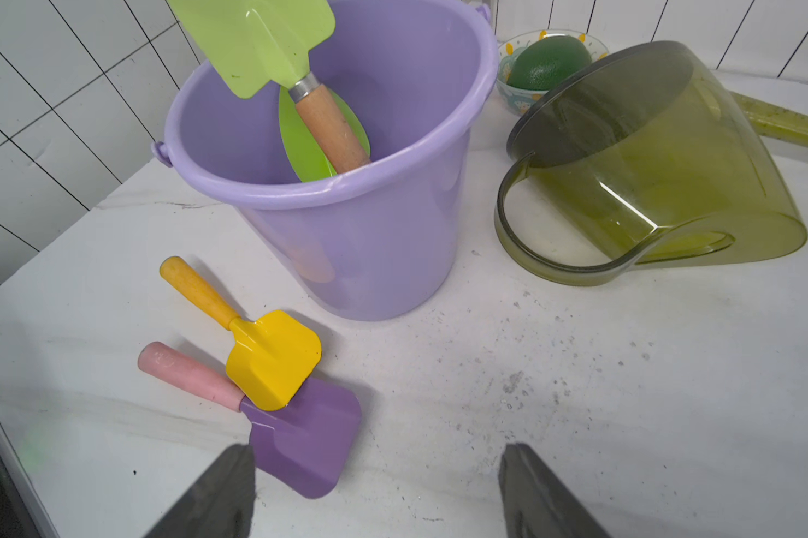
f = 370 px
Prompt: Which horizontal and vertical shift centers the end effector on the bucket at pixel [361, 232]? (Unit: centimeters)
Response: left: 1.1, then up: 0.4

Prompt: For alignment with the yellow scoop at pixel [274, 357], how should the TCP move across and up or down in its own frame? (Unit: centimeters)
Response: left: 9.1, then down: 12.9

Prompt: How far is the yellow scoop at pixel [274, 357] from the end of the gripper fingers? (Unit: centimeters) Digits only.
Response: 24.4

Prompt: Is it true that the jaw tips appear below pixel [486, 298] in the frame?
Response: Yes

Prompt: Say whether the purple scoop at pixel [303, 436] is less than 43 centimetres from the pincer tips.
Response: Yes

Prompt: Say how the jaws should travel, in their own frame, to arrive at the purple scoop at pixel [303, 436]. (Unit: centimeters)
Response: left: 5.6, then down: 14.6, then forward: 12.4

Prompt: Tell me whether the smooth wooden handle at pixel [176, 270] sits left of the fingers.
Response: Yes

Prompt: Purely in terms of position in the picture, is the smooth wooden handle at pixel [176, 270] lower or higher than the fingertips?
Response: Higher

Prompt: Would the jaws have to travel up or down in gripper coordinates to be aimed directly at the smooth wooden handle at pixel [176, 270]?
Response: down

